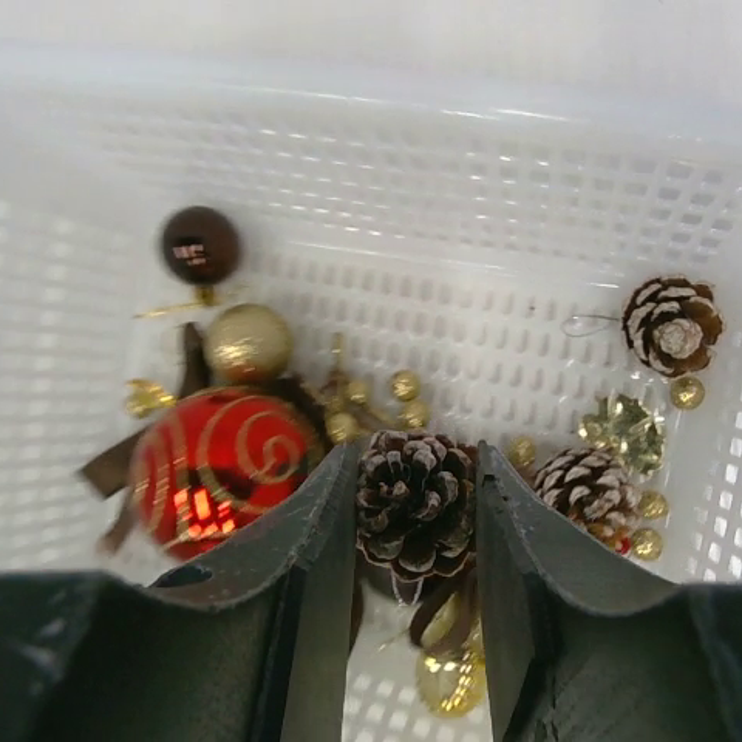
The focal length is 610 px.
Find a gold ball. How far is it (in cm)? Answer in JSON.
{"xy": [248, 342], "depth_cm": 26.5}
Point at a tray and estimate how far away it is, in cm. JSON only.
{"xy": [483, 172], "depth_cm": 21.0}
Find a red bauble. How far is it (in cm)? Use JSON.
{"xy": [221, 466], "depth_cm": 23.0}
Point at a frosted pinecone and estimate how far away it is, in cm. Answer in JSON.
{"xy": [416, 498], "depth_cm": 13.0}
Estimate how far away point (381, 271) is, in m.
0.29
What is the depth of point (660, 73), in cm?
26.8
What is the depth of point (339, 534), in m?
0.09
